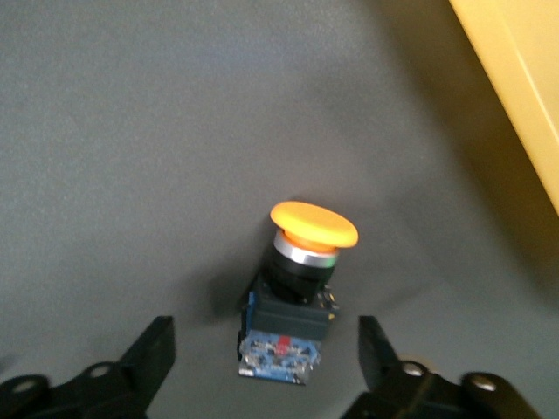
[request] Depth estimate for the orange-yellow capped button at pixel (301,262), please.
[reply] Approx. 5.7 in.
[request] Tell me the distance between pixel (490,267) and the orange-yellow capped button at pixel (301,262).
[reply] Approx. 4.6 in.
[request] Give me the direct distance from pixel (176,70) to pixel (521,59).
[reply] Approx. 5.5 in.
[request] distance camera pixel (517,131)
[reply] Approx. 5.4 in.
